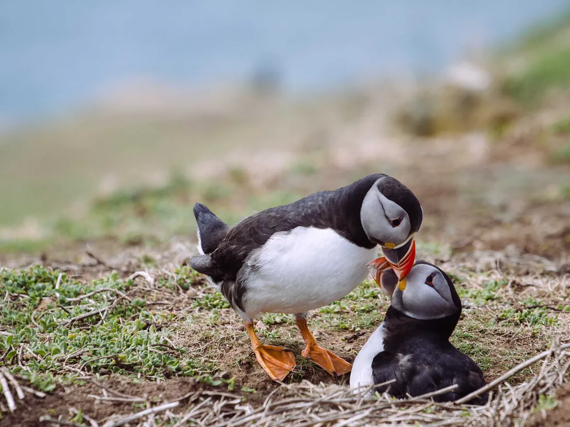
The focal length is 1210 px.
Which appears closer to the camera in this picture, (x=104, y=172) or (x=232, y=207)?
(x=232, y=207)

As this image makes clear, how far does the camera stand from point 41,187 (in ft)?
108

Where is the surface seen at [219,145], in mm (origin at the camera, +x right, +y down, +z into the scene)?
(-2083, -2139, 38225)

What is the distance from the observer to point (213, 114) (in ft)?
145

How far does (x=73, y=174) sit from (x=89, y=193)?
14725 mm

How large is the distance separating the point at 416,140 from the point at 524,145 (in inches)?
179

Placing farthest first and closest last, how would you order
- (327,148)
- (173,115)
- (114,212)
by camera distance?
(173,115)
(327,148)
(114,212)

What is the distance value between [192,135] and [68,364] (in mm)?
33927

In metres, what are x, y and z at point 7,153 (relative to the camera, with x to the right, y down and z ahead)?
(-8.74, -1.89, 38.07)

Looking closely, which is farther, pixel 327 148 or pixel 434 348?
pixel 327 148

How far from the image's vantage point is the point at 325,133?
2950 centimetres

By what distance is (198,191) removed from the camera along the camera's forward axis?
18.8m

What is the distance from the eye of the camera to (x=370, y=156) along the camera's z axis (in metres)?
21.9

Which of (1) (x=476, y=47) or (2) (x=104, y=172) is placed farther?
(2) (x=104, y=172)

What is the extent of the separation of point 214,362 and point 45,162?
97.6 ft

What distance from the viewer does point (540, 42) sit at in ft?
123

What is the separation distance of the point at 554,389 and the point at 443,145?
17.2 m

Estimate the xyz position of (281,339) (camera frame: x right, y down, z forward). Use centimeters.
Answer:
(-2, 89, 856)

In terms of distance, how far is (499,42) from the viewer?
41787 mm

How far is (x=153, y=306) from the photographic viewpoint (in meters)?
9.04

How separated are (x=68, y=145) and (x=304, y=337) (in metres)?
31.6

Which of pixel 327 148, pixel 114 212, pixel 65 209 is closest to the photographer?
pixel 114 212

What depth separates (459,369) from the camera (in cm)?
665
